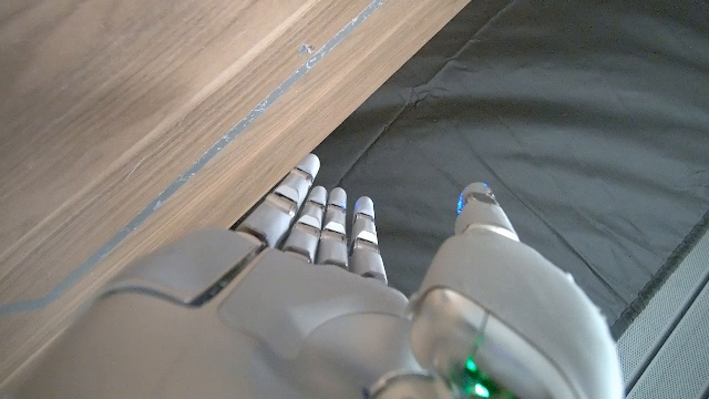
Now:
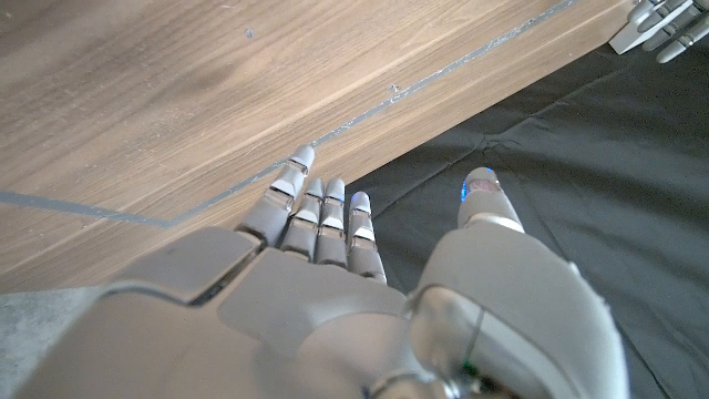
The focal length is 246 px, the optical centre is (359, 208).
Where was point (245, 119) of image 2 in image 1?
[101, 128]
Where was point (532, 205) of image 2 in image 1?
[469, 147]
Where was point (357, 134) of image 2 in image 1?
[278, 115]
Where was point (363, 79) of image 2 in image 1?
[264, 41]
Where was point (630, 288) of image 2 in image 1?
[559, 198]
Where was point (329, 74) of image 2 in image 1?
[213, 40]
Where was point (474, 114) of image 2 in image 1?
[398, 68]
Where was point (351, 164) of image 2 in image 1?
[283, 152]
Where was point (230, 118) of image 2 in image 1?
[73, 131]
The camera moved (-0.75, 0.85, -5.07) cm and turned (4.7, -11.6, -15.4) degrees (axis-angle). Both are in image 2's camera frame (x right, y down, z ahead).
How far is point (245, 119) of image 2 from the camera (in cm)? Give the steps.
Match in image 1: (101, 128)
Lens distortion: small
Without the rotation = (101, 128) rotated by (-4.7, 11.6, 15.4) degrees = (214, 112)
Disparity in x = 214 − 245 = -31 px
Pixels from centre = 214 − 359 = -145 px
Depth = (focal length × move right − pixels from centre × move ahead) / disparity = (246 × (-0.75) − (-145) × (-5.07)) / (-31) = (-184.5 − 735.15) / (-31) = -919.65 / (-31) = 29.7 cm
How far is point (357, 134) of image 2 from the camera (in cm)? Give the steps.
Match in image 1: (278, 115)
Lens distortion: small, but non-square pixels can throw off triangulation
Depth ≈ 44.6 cm
